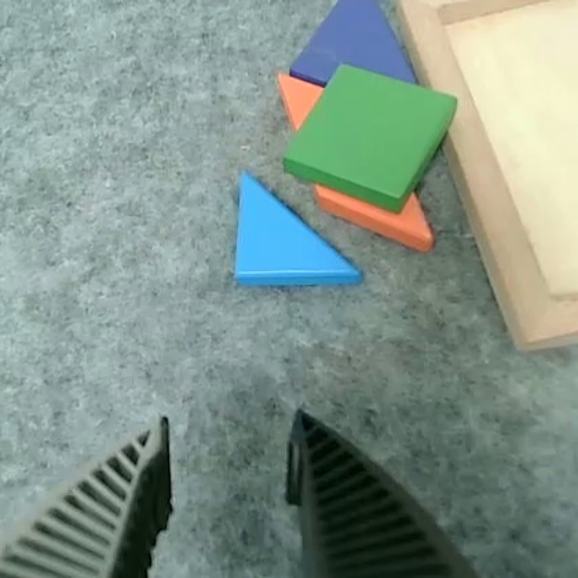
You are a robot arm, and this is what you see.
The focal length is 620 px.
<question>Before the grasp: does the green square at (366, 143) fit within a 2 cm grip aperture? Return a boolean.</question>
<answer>false</answer>
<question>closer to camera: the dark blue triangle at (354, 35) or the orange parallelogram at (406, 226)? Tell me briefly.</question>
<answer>The orange parallelogram is nearer.</answer>
